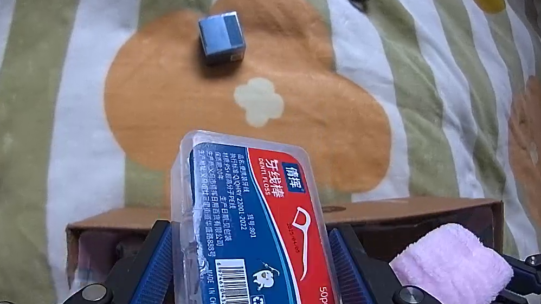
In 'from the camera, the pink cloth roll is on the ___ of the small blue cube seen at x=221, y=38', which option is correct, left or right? right
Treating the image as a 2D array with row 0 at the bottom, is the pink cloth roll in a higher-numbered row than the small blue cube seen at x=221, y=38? no
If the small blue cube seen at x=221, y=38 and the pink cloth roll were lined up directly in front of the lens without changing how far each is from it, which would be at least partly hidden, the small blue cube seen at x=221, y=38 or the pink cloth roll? the small blue cube
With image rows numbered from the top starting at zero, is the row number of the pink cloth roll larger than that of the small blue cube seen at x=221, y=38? yes
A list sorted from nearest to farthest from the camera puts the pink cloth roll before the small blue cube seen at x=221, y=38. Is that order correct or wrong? correct
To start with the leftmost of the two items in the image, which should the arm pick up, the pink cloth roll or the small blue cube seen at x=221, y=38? the small blue cube
